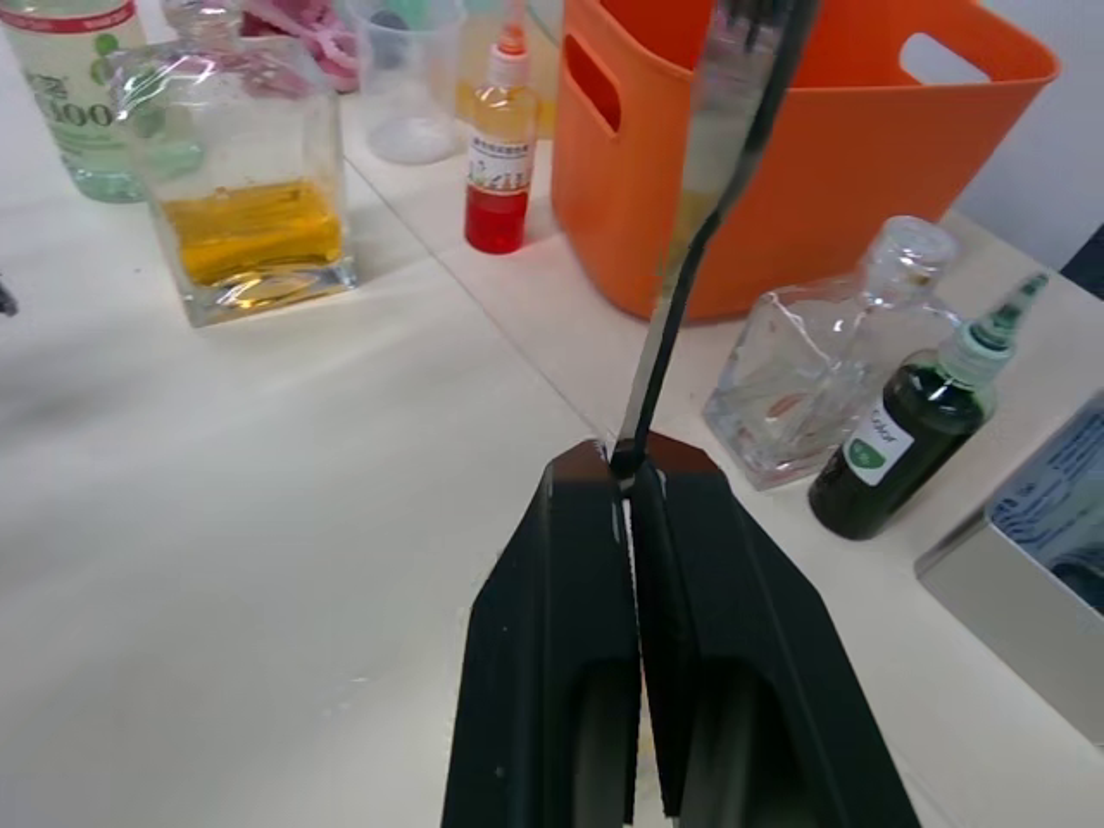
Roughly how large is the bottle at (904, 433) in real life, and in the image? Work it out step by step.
True size ≈ 13.3 cm
Edge pixels: (820, 519), (1034, 301)
Size in the image = √((1034 − 820)² + (519 − 301)²) = 305 px
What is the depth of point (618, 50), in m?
0.31
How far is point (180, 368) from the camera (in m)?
0.33
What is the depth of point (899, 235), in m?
0.27
